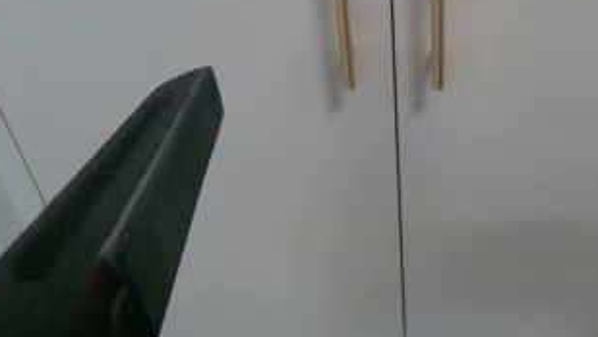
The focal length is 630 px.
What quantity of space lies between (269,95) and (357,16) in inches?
4.62

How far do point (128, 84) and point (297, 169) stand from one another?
6.94 inches

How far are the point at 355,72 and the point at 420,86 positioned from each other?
0.198 ft

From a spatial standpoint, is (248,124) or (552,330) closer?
(248,124)

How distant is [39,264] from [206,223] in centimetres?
63.9

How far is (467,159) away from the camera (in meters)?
0.609

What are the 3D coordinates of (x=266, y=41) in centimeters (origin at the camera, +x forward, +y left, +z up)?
(55.3, 2.7, 11.0)

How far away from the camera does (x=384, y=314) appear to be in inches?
31.41

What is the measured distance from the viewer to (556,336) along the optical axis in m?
0.782

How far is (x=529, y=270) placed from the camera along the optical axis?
707 mm

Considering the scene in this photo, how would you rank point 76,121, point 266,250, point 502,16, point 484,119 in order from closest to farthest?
point 502,16 < point 484,119 < point 76,121 < point 266,250

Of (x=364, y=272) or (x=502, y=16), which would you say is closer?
(x=502, y=16)

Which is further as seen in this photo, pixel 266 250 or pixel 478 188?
pixel 266 250

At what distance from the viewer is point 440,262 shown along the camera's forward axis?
717 mm

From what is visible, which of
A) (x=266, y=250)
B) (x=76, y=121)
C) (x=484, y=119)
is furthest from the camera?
(x=266, y=250)

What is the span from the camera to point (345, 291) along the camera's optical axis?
0.773 metres

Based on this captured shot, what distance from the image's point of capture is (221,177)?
26.36 inches

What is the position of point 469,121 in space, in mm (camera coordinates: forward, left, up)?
(577, -159, 44)

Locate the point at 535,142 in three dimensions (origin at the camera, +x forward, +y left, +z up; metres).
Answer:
(0.584, -0.226, 0.024)

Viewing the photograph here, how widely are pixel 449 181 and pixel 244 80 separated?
0.740 feet

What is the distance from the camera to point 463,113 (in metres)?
0.573

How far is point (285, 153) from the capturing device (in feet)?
2.093

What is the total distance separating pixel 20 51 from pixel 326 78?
271 mm
